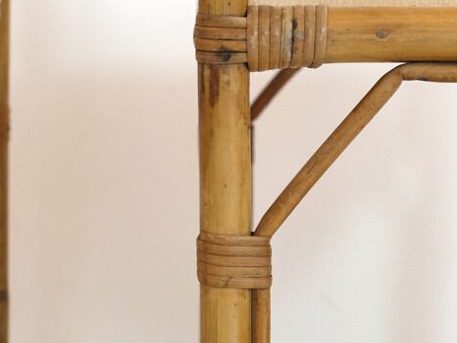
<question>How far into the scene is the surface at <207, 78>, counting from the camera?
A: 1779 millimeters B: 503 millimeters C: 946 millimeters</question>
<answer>C</answer>
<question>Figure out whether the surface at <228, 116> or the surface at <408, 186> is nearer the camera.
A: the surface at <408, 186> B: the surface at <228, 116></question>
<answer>B</answer>
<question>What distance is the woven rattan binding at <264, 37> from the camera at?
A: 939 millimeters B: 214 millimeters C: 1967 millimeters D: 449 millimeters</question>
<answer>A</answer>
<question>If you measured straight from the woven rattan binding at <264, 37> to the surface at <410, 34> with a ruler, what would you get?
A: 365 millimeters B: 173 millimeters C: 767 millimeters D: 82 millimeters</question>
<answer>D</answer>
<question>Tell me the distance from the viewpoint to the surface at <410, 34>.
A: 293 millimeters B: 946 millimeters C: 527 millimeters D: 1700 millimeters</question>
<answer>B</answer>
